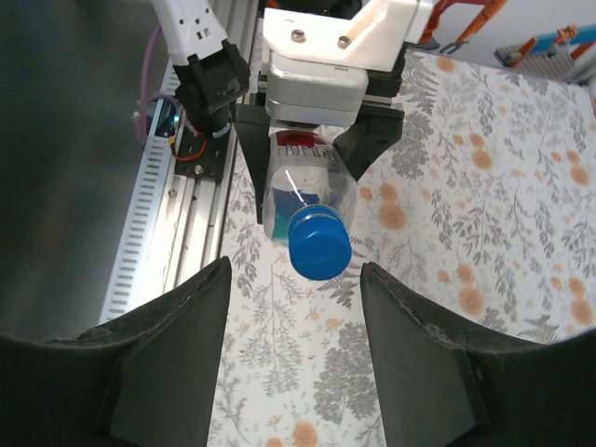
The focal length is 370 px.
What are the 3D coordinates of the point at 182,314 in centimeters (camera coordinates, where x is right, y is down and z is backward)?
(-2.9, 2.3, -9.0)

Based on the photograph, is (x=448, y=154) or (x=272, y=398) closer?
(x=272, y=398)

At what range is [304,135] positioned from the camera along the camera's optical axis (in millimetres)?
269

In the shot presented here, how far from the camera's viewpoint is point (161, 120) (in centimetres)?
57.0

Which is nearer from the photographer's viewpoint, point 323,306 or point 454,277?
point 323,306

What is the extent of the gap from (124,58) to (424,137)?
0.53 m

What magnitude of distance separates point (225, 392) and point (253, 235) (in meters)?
0.21

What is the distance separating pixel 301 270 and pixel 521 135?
2.271ft

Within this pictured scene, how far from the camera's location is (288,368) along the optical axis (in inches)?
18.60

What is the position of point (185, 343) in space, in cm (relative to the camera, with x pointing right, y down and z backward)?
(-2.8, 3.0, -9.1)

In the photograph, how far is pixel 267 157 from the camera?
0.24 m

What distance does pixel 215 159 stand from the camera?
55.0 centimetres

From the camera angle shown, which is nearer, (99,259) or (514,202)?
(99,259)

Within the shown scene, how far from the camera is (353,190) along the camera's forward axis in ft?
0.75

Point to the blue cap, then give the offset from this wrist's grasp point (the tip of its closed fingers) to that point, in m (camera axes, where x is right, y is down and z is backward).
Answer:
[318,244], offset (0.011, -0.009, -0.024)

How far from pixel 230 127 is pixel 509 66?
0.67m

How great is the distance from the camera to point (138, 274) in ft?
1.58

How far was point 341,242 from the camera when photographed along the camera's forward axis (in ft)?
0.57
